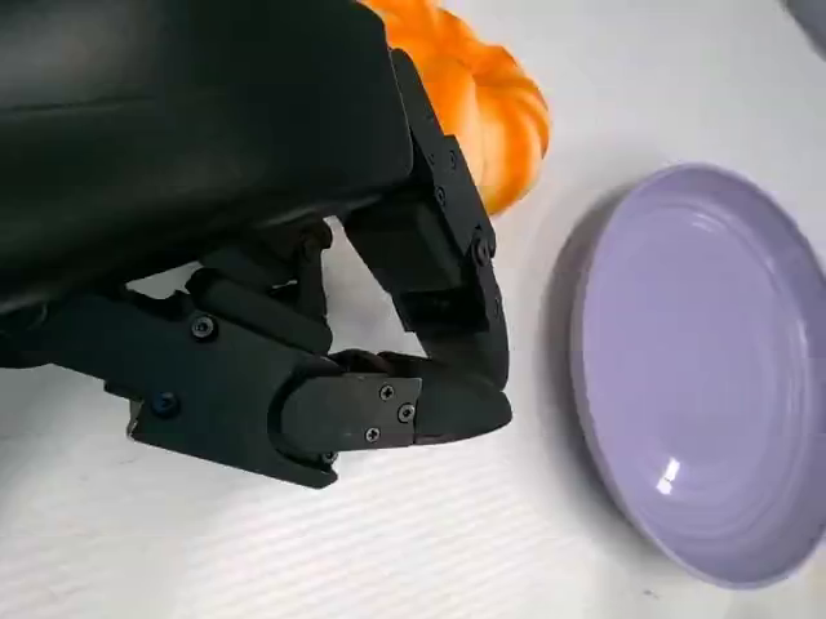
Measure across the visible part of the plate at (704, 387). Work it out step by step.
Physical size ≈ 18.9 cm
Edge pixels: (697, 164), (697, 574)
Size in pixels = 574 - 164 = 410 px
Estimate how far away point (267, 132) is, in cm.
6.8
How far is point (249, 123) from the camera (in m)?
0.066
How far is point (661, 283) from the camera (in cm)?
25.8
